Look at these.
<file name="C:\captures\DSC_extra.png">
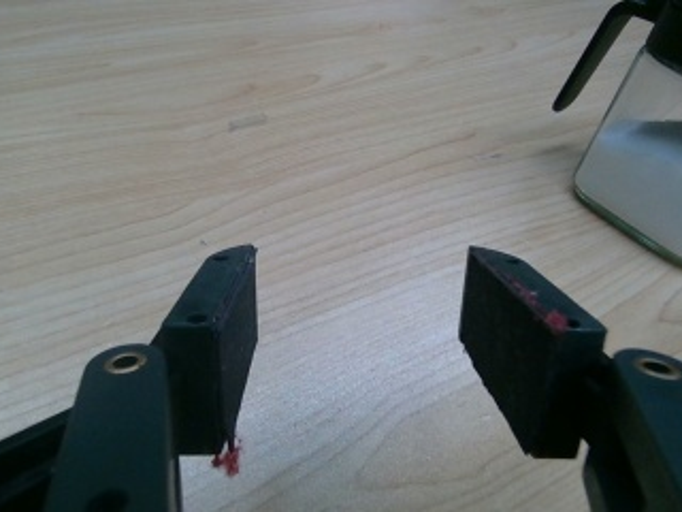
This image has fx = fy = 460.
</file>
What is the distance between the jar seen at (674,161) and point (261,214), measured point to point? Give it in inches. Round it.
Roughly 7 inches

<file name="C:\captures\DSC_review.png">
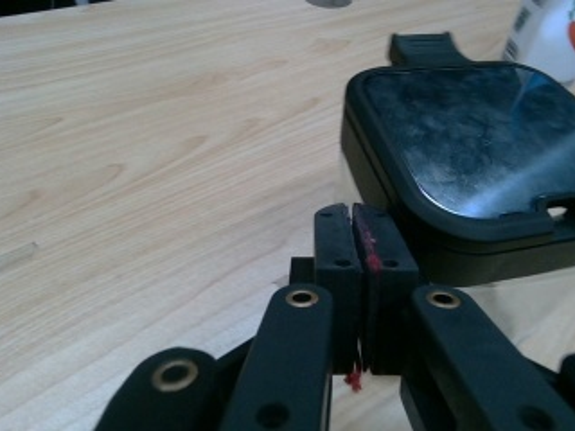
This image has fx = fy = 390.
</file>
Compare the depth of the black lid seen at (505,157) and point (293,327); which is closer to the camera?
Point (293,327)

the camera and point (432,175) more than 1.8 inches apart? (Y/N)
Y

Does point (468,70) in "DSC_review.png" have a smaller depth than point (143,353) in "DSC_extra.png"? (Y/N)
N

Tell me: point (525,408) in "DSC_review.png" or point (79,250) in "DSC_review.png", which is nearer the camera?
Point (525,408) in "DSC_review.png"

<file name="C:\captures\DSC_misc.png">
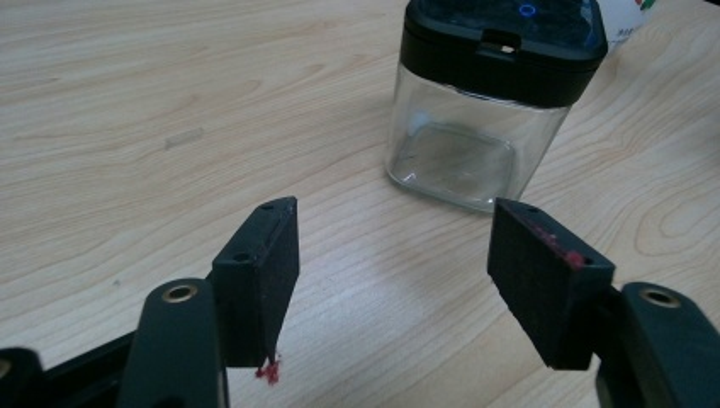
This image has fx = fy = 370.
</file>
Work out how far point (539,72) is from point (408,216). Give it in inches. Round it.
Roughly 3 inches

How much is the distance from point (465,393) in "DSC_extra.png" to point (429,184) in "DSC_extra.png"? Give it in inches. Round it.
Roughly 4 inches

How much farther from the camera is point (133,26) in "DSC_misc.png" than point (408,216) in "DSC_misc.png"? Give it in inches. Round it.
Roughly 4 inches

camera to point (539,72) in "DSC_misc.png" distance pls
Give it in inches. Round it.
Roughly 5 inches

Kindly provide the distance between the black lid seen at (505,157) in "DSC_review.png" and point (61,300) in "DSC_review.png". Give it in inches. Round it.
Roughly 7 inches

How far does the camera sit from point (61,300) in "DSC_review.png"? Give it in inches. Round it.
Roughly 7 inches

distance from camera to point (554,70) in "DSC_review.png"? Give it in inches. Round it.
Roughly 9 inches

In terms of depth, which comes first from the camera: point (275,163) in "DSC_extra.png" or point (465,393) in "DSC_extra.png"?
Point (465,393) in "DSC_extra.png"

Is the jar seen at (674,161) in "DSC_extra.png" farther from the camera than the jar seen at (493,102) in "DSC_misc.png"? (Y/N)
Y

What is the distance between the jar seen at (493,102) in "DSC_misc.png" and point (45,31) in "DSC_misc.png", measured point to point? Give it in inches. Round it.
Roughly 13 inches

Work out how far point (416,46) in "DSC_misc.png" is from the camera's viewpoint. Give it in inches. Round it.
Roughly 6 inches

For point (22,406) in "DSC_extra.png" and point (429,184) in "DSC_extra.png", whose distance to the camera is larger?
Point (429,184) in "DSC_extra.png"

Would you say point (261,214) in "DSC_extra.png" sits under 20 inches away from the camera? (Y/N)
Y

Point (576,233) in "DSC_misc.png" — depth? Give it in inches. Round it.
Roughly 7 inches

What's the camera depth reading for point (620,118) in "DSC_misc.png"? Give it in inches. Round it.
Roughly 10 inches

